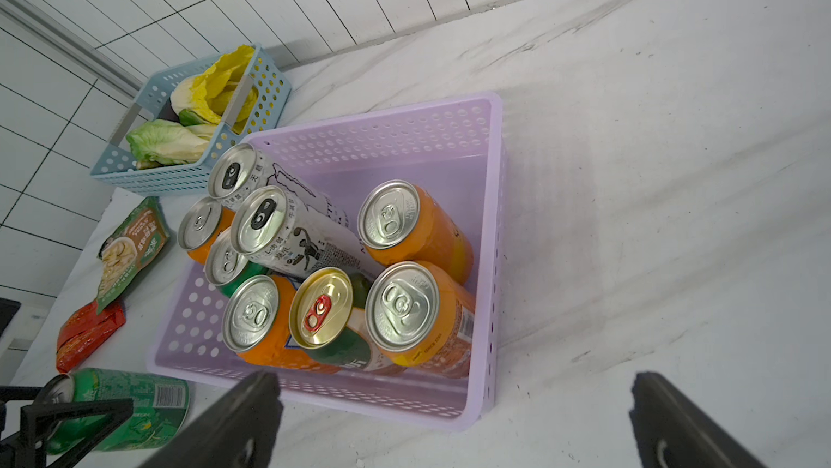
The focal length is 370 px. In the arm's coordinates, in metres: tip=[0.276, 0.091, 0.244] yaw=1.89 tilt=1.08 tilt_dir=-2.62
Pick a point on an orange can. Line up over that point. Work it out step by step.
Orange can: pixel (420, 309)
Where the gripper would land: (564, 425)
Offset right in the image ≈ -0.069 m
Offset up in the image ≈ 0.056 m
Image right, in the arm's axes = (cos(yaw), sin(yaw)) = (cos(1.89), sin(1.89)) = (-0.314, 0.949)
Image up, in the arm's axes = (-sin(yaw), cos(yaw)) = (-0.949, -0.314)
Move = offset right × image right + offset up × image up = -0.069 × (-0.314, 0.949) + 0.056 × (-0.949, -0.314) = (-0.031, -0.083) m
Goal = tip + move = (0.276, 0.091) + (-0.031, -0.083) = (0.245, 0.008) m
Distance to move = √((-0.031)² + (-0.083)²) = 0.089 m
Lined up to begin with (within 0.02 m)? 0.089 ≥ 0.02, so no
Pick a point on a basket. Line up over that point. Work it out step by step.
Basket: pixel (434, 145)
Where the gripper would land: (564, 425)
Offset right in the image ≈ -0.102 m
Offset up in the image ≈ 0.253 m
Image right, in the arm's axes = (cos(yaw), sin(yaw)) = (cos(1.89), sin(1.89)) = (-0.314, 0.949)
Image up, in the arm's axes = (-sin(yaw), cos(yaw)) = (-0.949, -0.314)
Move = offset right × image right + offset up × image up = -0.102 × (-0.314, 0.949) + 0.253 × (-0.949, -0.314) = (-0.208, -0.176) m
Goal = tip + move = (0.276, 0.091) + (-0.208, -0.176) = (0.068, -0.085) m
Distance to move = √((-0.208)² + (-0.176)²) = 0.272 m
Lined up to begin with (within 0.02 m)? 0.272 ≥ 0.02, so no
